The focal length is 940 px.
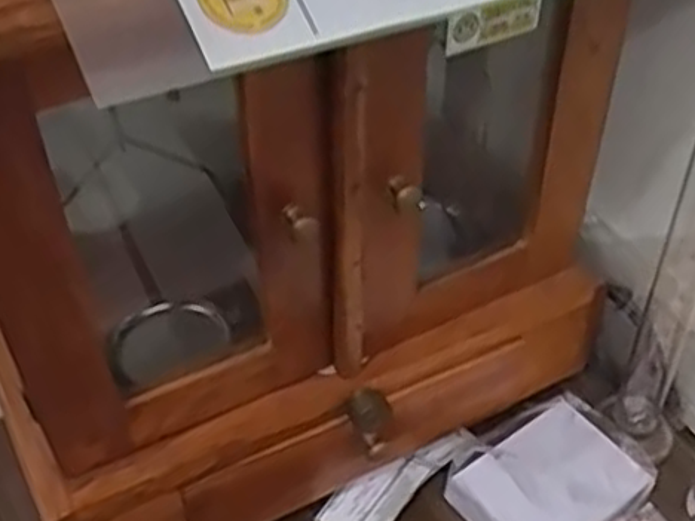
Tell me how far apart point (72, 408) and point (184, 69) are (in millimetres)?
230

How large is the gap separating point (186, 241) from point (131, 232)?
4.1 centimetres

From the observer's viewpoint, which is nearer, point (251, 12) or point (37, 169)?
point (251, 12)

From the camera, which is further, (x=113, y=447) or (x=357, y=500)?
(x=357, y=500)

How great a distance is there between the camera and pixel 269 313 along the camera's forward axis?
20.41 inches

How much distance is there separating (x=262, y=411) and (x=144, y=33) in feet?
0.87

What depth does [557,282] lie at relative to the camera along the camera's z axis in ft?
2.04

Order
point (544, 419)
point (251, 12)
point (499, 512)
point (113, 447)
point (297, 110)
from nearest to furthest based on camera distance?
point (251, 12)
point (297, 110)
point (113, 447)
point (499, 512)
point (544, 419)

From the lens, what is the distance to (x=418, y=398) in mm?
589

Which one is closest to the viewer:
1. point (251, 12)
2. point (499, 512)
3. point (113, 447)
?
point (251, 12)

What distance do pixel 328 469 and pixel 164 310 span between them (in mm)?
145

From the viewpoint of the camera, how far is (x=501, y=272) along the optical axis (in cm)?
59.4

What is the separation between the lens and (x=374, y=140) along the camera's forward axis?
1.517 feet

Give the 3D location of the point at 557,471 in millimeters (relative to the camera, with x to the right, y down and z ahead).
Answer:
(136, 136, 599)

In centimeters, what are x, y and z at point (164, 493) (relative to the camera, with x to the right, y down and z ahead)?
(-10.3, 13.1, 52.4)

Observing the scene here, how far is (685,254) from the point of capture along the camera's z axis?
570 mm

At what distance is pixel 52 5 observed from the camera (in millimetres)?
321

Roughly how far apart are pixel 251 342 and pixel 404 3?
0.770 ft

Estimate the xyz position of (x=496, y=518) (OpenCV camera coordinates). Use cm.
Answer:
(9.4, 16.3, 58.7)

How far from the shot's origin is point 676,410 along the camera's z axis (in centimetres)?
66.5

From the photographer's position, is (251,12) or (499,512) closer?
(251,12)

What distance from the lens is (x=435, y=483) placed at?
0.63 metres

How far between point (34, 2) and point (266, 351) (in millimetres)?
258
